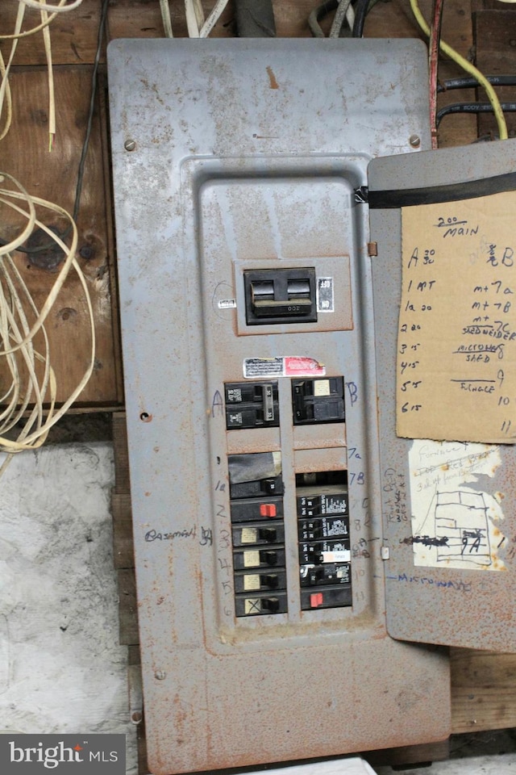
1. How broad is the main breaker switch at (280, 295) in inches? Digits only.
3.1
2. How broad is the paper diagram sketch at (454, 505) in inches? Digits only.
3.7
3. Whats the length of the paper diagram sketch at (454, 505)
Give it in inches. Digits only.
5.5
4. So how long's the white sticker label at (282, 367) in inches? Digits only.
3.6
